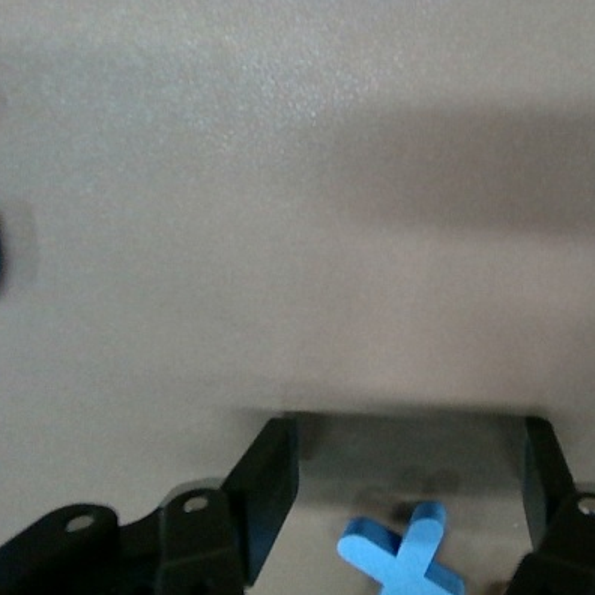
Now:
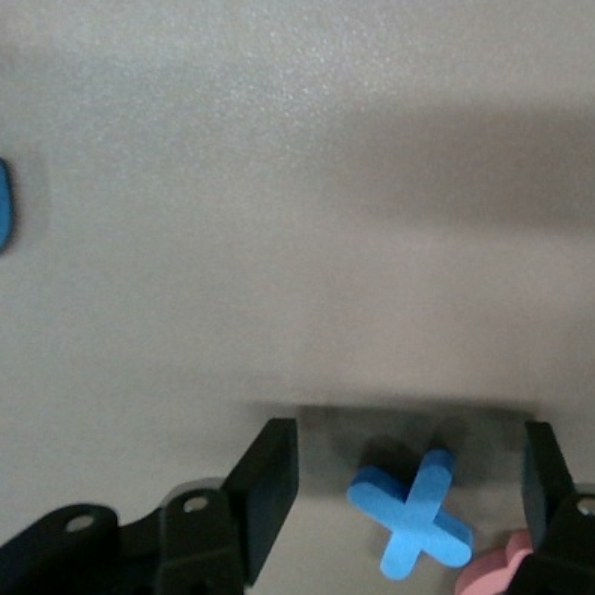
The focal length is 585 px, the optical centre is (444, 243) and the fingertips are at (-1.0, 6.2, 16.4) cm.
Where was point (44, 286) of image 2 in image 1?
[36, 319]
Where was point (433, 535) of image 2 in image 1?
[424, 586]
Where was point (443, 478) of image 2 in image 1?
[435, 532]
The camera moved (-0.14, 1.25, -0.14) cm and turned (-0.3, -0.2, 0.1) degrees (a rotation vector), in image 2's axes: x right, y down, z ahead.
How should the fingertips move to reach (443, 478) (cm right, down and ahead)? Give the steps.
Match in image 1: (435, 532)
Lens distortion: small
Corrected for the turn = (435, 532) rotated by (0.3, 0.2, -0.1) degrees = (438, 528)
Shift in y = 528 - 478 = 50 px
Pixels from centre = 528 - 243 = 285 px
Depth = (focal length × move down - pixels from centre × move ahead) / shift = (585 × 1.25 - 285 × (-0.14)) / 50 = (731.25 - (-39.9)) / 50 = 771.15 / 50 = 15.4 cm
Right of the camera = (x - centre x) × depth / focal length = (443 - 444) × 15.4 / 585 = 0.0 cm
Down from the camera = (y - centre y) × depth / focal length = (478 - 243) × 15.4 / 585 = 6.2 cm
Offset = (right, down, depth) - fingertips = (0.0, 6.2, 15.4) - (-1.0, 6.2, 16.4) = (1.0, 0.0, -1.0) cm
Between the fingers? yes
